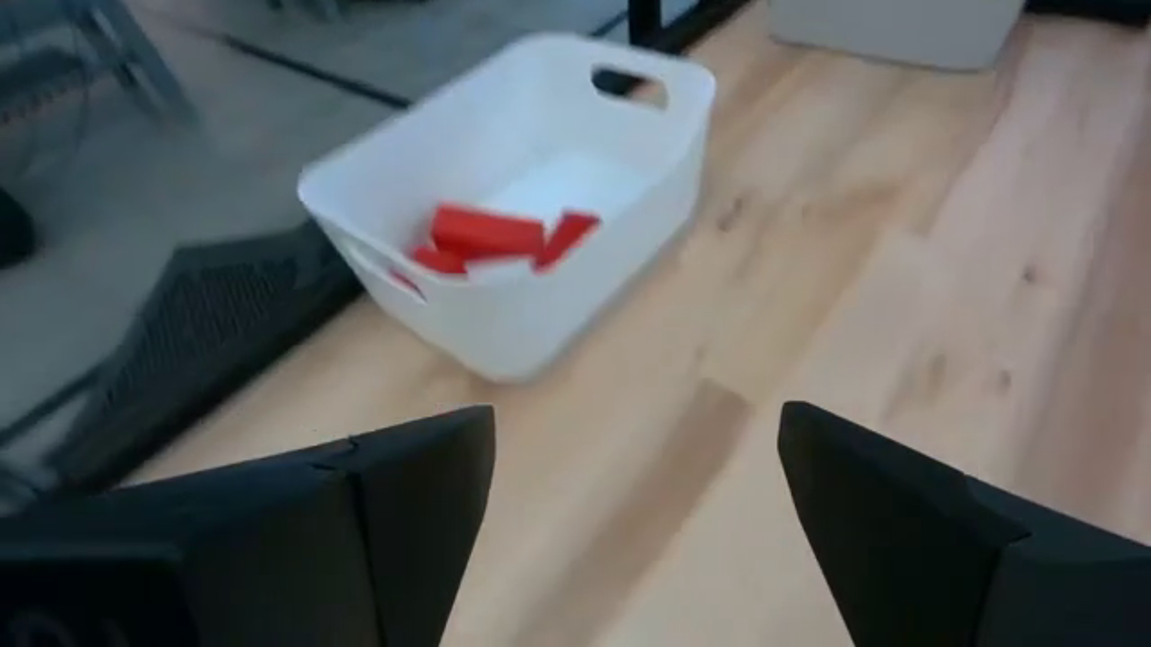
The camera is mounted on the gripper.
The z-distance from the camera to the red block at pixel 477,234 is 337 millimeters.
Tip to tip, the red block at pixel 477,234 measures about 65 millimeters.
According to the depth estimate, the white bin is 393 millimeters from the camera.
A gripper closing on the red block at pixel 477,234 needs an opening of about 28 millimeters.
